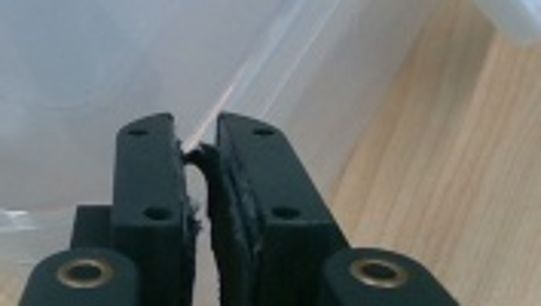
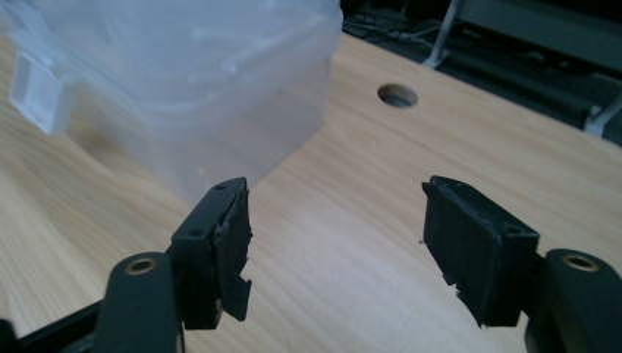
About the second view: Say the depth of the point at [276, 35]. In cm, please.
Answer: Around 22.8cm.
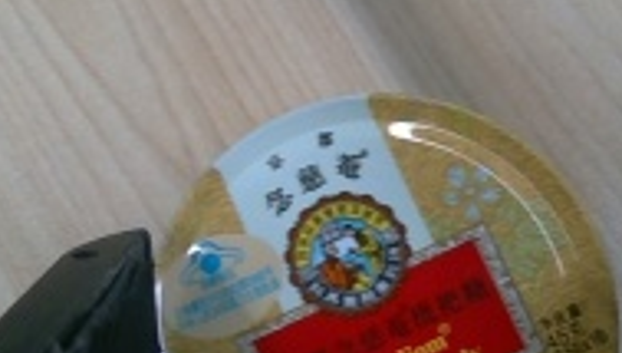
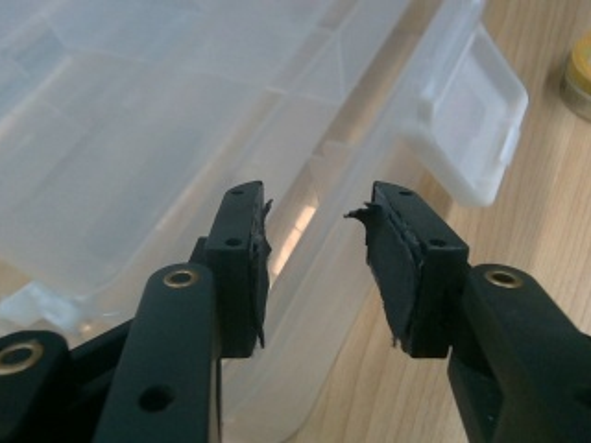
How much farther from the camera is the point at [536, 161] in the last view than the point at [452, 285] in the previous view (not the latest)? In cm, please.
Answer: 12.4cm.
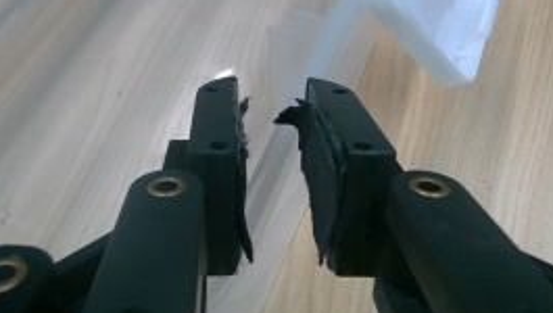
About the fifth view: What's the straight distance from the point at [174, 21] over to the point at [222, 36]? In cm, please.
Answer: Around 3.3cm.
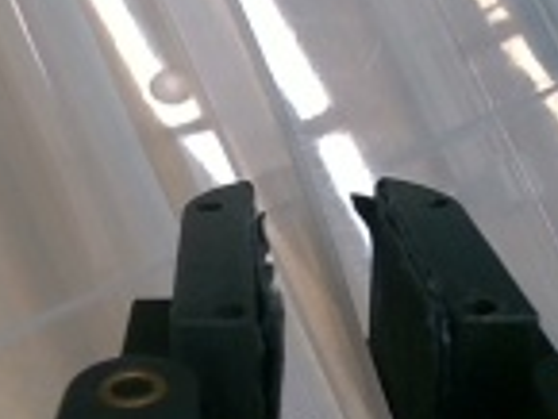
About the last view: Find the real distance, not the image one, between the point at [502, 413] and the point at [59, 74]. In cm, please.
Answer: Around 23.1cm.
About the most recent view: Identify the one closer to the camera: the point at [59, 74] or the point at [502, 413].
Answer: The point at [502, 413].
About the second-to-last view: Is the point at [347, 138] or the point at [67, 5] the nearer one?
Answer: The point at [347, 138].
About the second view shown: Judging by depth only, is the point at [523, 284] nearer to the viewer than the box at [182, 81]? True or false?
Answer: True.
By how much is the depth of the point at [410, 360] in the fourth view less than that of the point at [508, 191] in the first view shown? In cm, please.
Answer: 5.0cm.
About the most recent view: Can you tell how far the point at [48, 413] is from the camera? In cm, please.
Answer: Around 25.8cm.
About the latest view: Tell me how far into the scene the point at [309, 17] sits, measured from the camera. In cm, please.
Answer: Around 31.4cm.
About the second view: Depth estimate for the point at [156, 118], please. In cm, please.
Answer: Around 19.2cm.
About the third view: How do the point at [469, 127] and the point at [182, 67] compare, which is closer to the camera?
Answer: The point at [469, 127].
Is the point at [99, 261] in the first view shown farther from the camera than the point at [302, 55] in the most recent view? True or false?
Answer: False.
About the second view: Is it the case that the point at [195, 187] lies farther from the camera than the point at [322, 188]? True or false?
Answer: False.
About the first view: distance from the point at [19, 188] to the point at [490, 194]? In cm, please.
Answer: Around 16.4cm.
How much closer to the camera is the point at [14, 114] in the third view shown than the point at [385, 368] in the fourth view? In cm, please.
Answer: 4.3cm.
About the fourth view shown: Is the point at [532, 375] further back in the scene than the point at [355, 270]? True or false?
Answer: False.
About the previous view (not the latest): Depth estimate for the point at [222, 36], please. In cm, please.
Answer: Around 25.2cm.
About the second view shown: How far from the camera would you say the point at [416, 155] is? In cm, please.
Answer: Around 32.7cm.
